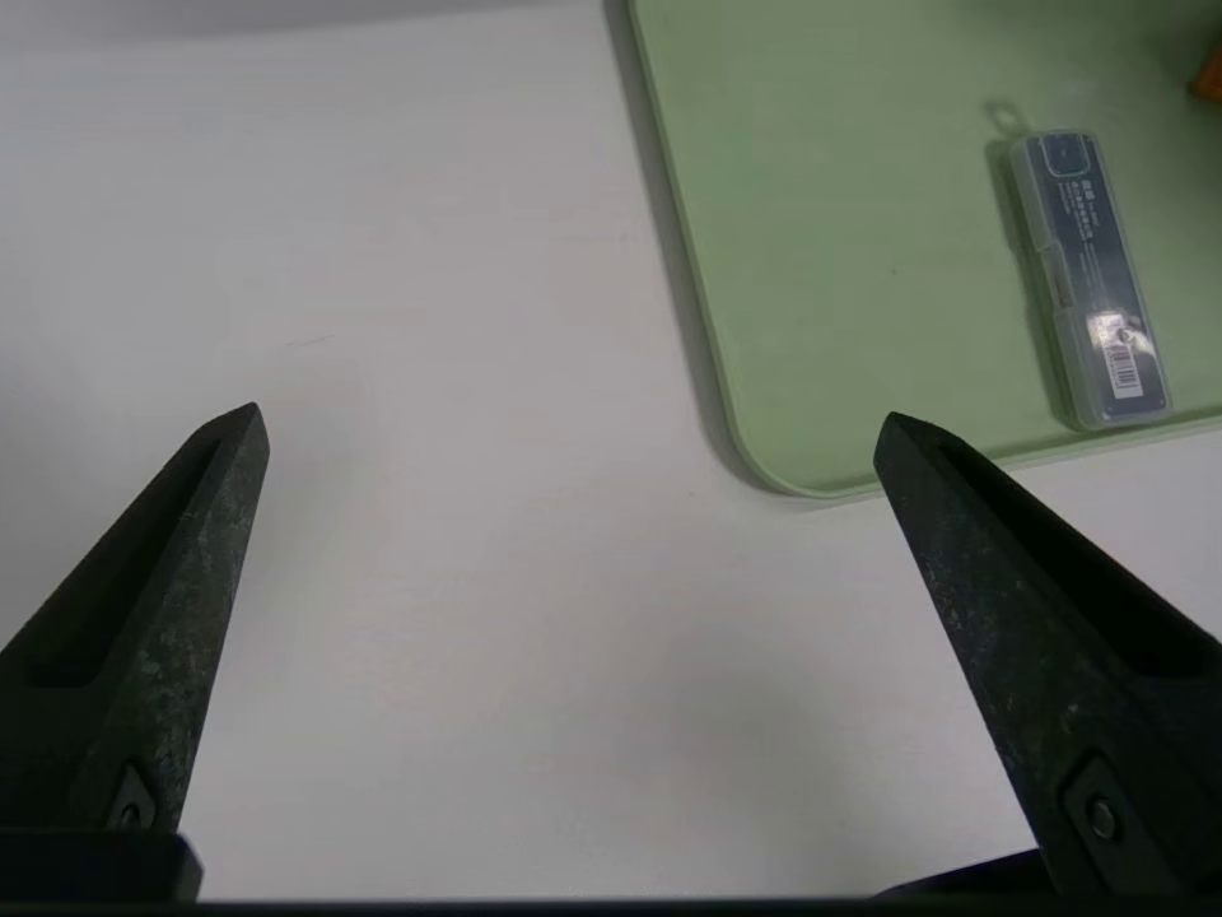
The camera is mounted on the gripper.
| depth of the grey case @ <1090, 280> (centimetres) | 32.6 |
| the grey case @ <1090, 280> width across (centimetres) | 3.6 |
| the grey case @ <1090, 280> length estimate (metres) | 0.126 |
